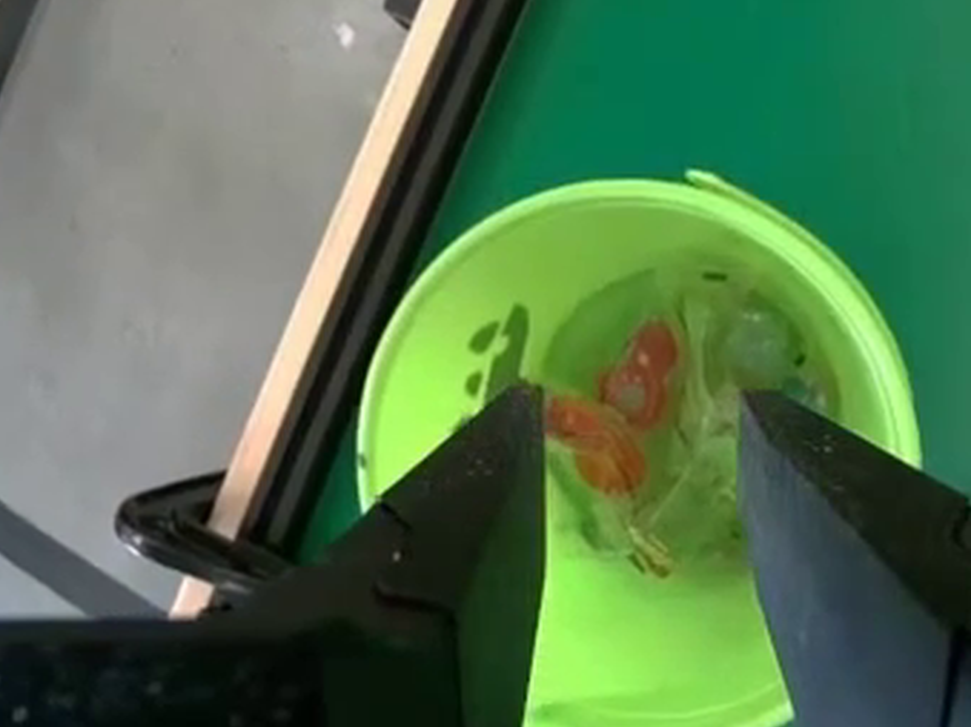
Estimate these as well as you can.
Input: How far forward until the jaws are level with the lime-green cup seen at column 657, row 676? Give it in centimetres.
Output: 11.2 cm ahead.
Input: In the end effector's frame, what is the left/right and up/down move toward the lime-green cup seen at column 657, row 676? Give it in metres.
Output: The gripper should go 0.017 m right and 0.145 m down.
